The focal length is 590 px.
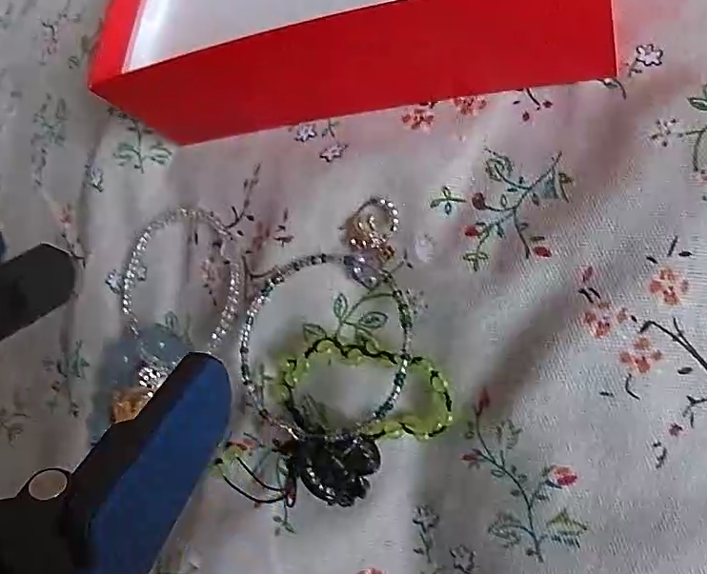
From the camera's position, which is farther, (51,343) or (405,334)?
(51,343)

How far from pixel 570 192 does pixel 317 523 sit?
13.5cm

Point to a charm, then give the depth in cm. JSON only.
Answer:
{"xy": [373, 228], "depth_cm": 19.1}

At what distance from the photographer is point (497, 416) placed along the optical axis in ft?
0.544

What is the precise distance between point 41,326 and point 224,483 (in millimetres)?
132

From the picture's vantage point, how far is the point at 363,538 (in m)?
0.181

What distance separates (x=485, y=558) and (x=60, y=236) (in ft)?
0.761

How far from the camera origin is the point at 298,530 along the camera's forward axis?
190 millimetres

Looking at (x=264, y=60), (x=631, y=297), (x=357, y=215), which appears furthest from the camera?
(x=357, y=215)

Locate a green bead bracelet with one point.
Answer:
(363, 386)

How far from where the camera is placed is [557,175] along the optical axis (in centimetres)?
16.6

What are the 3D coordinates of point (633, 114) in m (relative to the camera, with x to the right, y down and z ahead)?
(0.084, -0.051, 0.157)

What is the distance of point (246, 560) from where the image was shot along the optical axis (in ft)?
0.634

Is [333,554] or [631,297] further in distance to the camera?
[333,554]

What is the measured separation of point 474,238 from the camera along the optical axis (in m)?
0.175

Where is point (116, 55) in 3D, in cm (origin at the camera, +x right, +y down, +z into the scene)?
(-9.5, -8.3, 20.0)

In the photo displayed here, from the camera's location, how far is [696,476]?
13.5 cm

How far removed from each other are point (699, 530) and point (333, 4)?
0.641 feet

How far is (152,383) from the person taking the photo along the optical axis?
229 millimetres
